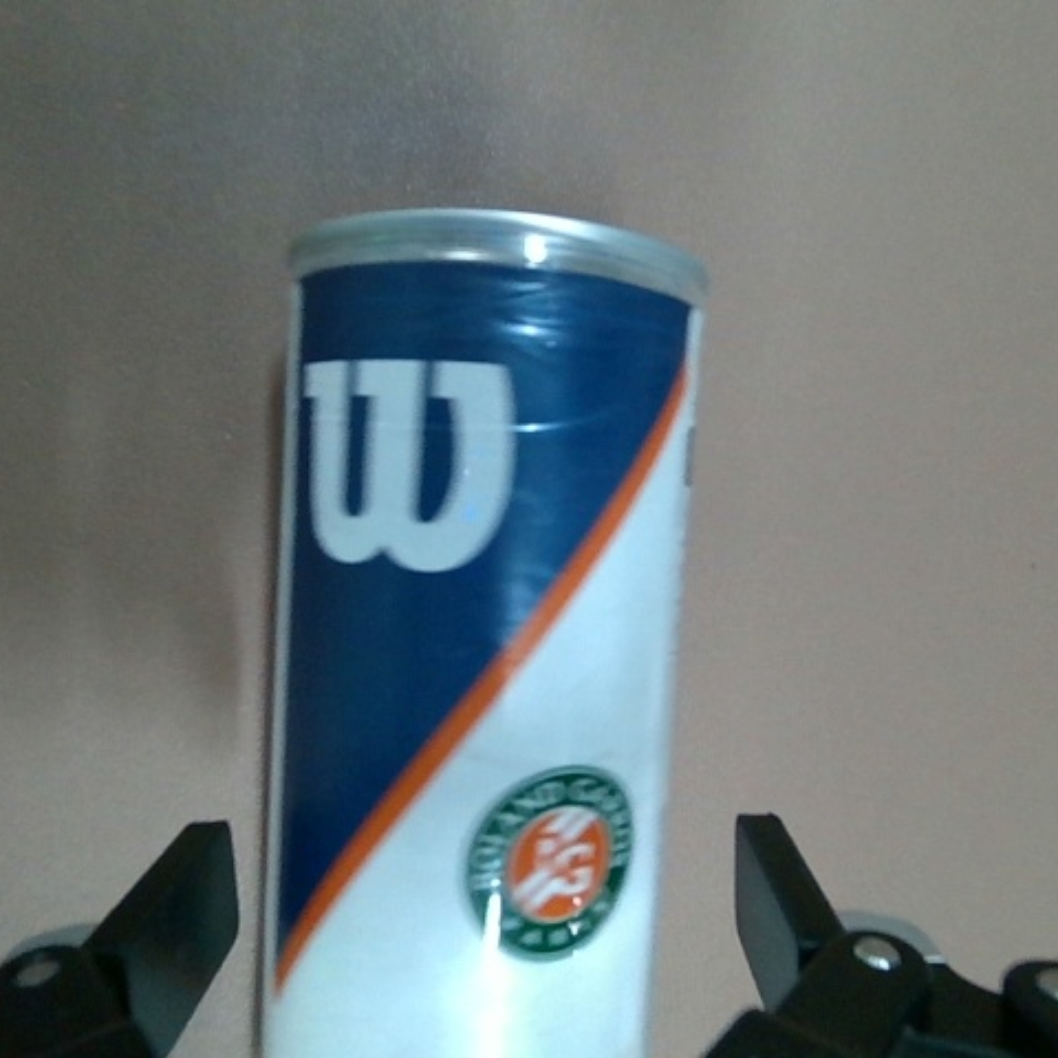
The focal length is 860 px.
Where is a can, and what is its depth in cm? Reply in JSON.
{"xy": [490, 417], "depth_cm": 12.0}
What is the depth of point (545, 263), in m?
0.119
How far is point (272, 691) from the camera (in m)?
0.186
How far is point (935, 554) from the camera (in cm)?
22.2
